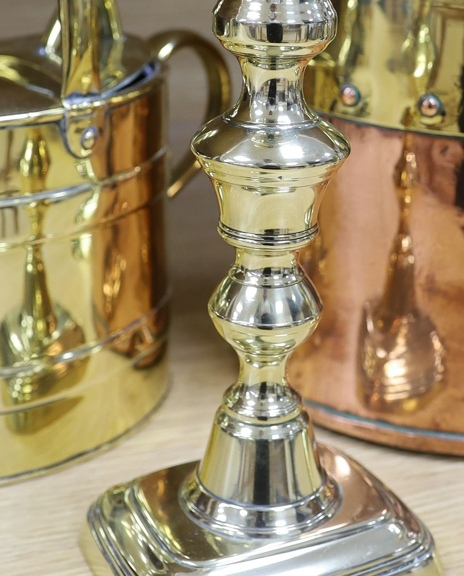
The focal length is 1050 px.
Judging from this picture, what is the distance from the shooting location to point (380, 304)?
1.61ft

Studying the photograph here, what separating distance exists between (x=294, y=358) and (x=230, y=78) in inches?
7.1

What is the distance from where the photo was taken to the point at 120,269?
0.50 metres

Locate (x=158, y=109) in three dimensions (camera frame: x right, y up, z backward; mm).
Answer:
(-36, 87, -508)

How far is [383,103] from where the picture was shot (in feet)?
1.51

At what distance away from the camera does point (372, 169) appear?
0.48 m

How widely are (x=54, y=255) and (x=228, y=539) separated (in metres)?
0.15

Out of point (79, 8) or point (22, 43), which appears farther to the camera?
point (22, 43)

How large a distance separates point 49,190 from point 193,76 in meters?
0.48

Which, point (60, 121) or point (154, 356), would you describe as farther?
point (154, 356)

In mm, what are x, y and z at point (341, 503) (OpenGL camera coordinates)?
(45, -88, -434)

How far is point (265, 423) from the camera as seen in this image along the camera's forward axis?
1.37 ft

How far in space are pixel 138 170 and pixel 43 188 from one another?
2.4 inches

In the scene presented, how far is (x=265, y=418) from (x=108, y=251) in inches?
4.9

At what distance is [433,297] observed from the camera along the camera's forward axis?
48 cm

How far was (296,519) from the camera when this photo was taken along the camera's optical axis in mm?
419

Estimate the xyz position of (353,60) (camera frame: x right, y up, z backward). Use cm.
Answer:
(5, 10, -46)

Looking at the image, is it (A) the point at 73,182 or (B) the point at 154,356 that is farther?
(B) the point at 154,356

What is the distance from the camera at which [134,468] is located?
511 millimetres

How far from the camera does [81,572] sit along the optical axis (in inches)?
17.3

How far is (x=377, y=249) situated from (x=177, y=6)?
457 millimetres
